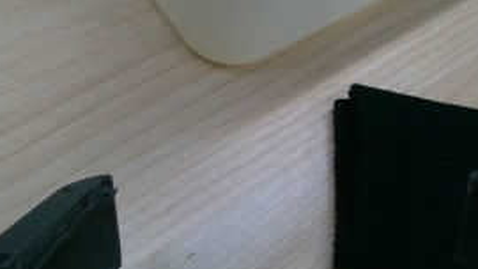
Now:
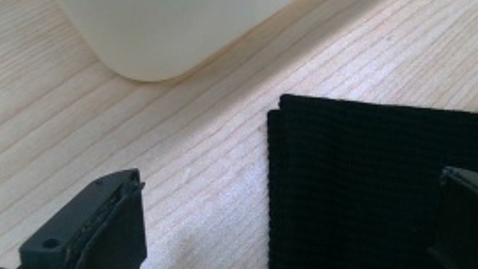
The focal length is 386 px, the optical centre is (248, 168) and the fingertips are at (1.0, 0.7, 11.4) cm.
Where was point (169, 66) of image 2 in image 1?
[248, 51]
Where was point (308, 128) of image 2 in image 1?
[378, 112]
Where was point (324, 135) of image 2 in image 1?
[388, 123]
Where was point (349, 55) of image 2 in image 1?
[403, 62]
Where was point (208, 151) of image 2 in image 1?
[278, 131]
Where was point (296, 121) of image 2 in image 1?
[367, 105]
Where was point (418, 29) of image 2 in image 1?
[463, 46]
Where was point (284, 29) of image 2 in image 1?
[346, 34]
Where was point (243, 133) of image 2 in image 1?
[310, 119]
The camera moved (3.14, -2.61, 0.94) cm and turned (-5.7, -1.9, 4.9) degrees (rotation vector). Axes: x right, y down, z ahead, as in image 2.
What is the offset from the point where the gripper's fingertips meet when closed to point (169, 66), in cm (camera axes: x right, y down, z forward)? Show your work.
In image 1: (248, 51)
Lens distortion: small
With the camera's turn undone = (248, 51) rotated by (5.7, 1.9, -4.9) degrees = (249, 8)
Shift in x = 249 − 169 = 80 px
Pixels from centre = 249 − 248 = 1 px
Depth = (focal length × move right − pixels from centre × move ahead) / shift = (386 × 3.14 − 1 × 0.94) / 80 = (1212.04 − 0.94) / 80 = 1211.1 / 80 = 15.1 cm
Right of the camera = (x − centre x) × depth / focal length = (169 − 248) × 15.1 / 386 = -3.1 cm
Down from the camera = (y − centre y) × depth / focal length = (66 − 168) × 15.1 / 386 = -4.0 cm
Offset = (right, down, depth) − fingertips = (-3.1, -4.0, 15.1) − (1.0, 0.7, 11.4) = (-4.1, -4.7, 3.7) cm
Would closing now pinch that exact spot? no
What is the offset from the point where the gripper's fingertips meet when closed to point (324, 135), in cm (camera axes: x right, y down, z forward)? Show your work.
In image 1: (388, 123)
Lens distortion: small
With the camera's turn undone = (388, 123) rotated by (5.7, 1.9, -4.9) degrees = (399, 70)
Shift in x = 399 − 324 = 75 px
Pixels from centre = 399 − 248 = 151 px
Depth = (focal length × move right − pixels from centre × move ahead) / shift = (386 × 3.14 − 151 × 0.94) / 75 = (1212.04 − 141.94) / 75 = 1070.1 / 75 = 14.3 cm
Right of the camera = (x − centre x) × depth / focal length = (324 − 248) × 14.3 / 386 = 2.8 cm
Down from the camera = (y − centre y) × depth / focal length = (135 − 168) × 14.3 / 386 = -1.2 cm
Offset = (right, down, depth) − fingertips = (2.8, -1.2, 14.3) − (1.0, 0.7, 11.4) = (1.8, -1.9, 2.9) cm
Would closing now pinch that exact spot? no
